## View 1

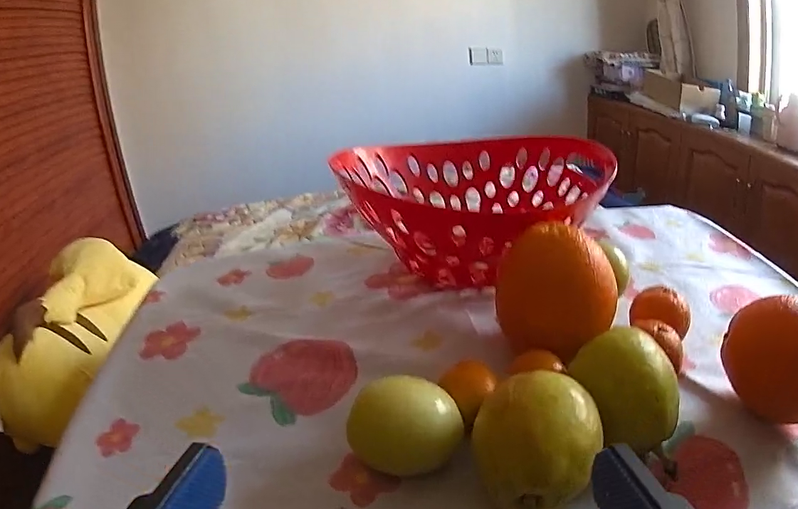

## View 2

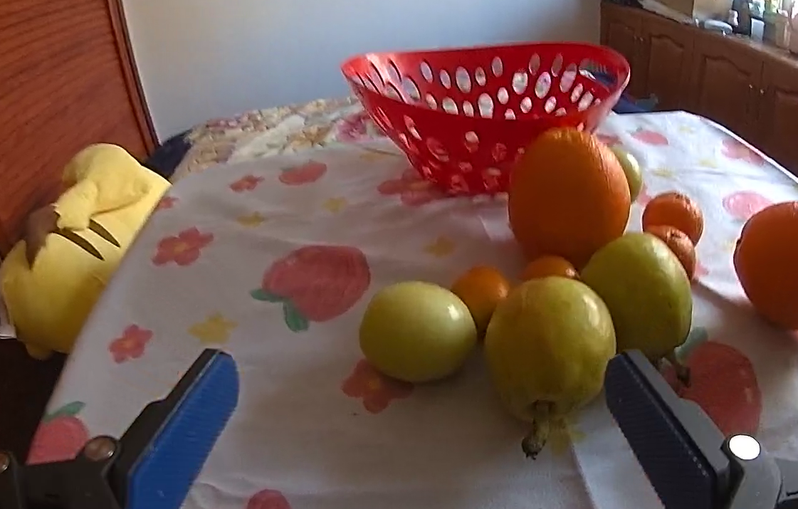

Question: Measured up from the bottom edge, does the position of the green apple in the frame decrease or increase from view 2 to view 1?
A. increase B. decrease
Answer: B

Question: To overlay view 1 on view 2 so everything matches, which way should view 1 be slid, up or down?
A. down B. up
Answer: B

